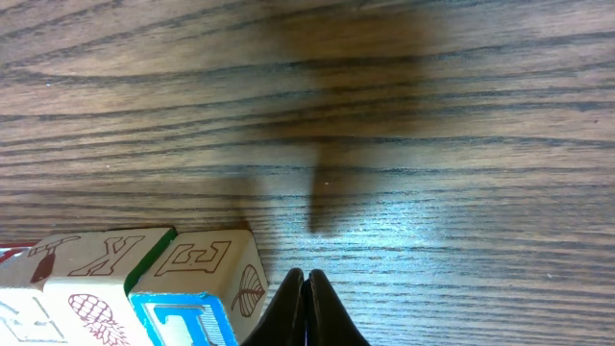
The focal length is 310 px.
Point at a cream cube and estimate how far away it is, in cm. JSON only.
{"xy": [197, 296], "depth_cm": 8.6}
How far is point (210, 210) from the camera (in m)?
0.111
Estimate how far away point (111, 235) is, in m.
0.118
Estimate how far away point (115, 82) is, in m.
0.095
